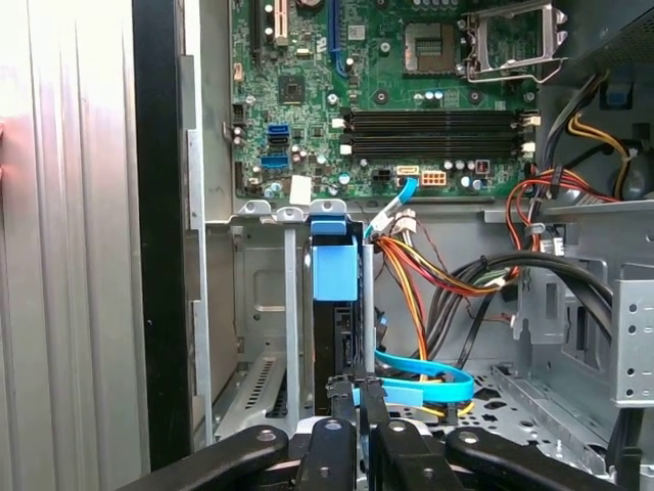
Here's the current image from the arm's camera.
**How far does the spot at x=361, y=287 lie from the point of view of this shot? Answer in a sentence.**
Relative to the camera, the spot at x=361, y=287 sits at a depth of 20.3cm.

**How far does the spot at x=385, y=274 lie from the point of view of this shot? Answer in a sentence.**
Relative to the camera, the spot at x=385, y=274 sits at a depth of 34.9cm.

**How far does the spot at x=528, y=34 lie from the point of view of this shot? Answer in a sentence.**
Relative to the camera, the spot at x=528, y=34 sits at a depth of 32.1cm.

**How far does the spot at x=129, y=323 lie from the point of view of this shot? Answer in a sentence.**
Relative to the camera, the spot at x=129, y=323 sits at a depth of 35.6cm.

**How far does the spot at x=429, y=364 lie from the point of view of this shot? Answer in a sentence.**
Relative to the camera, the spot at x=429, y=364 sits at a depth of 23.5cm.

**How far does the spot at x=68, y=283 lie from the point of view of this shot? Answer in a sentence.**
Relative to the camera, the spot at x=68, y=283 sits at a depth of 35.4cm.

